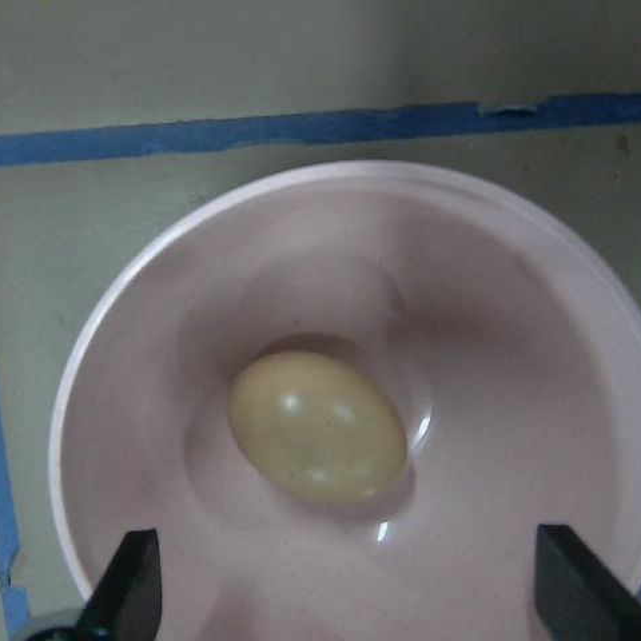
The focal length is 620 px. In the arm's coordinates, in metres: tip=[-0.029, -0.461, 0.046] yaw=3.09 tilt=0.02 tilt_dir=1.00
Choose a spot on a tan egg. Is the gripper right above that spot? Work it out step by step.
Tan egg: at (318, 425)
Going straight down, the gripper lands at: (337, 504)
Offset right in the image ≈ -0.005 m
Offset up in the image ≈ 0.025 m
Image right, in the arm's axes = (cos(yaw), sin(yaw)) = (cos(3.09), sin(3.09)) = (-0.999, 0.052)
Image up, in the arm's axes = (-sin(yaw), cos(yaw)) = (-0.052, -0.999)
Move = offset right × image right + offset up × image up = -0.005 × (-0.999, 0.052) + 0.025 × (-0.052, -0.999) = (0.004, -0.025) m
Target = tip + move = (-0.029, -0.461) + (0.004, -0.025) = (-0.025, -0.486) m
Distance to move = √(0.004² + (-0.025)²) = 0.025 m
Lined up (within 0.02 m)? 0.025 ≥ 0.02, so no
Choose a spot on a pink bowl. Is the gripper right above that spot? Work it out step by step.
Pink bowl: at (532, 335)
Going straight down, the gripper lands at: (337, 504)
Offset right in the image ≈ 0.056 m
Offset up in the image ≈ 0.050 m
Image right, in the arm's axes = (cos(yaw), sin(yaw)) = (cos(3.09), sin(3.09)) = (-0.999, 0.052)
Image up, in the arm's axes = (-sin(yaw), cos(yaw)) = (-0.052, -0.999)
Move = offset right × image right + offset up × image up = 0.056 × (-0.999, 0.052) + 0.050 × (-0.052, -0.999) = (-0.059, -0.047) m
Target = tip + move = (-0.029, -0.461) + (-0.059, -0.047) = (-0.088, -0.508) m
Distance to move = √((-0.059)² + (-0.047)²) = 0.075 m
Lined up (within 0.02 m)? 0.075 ≥ 0.02, so no
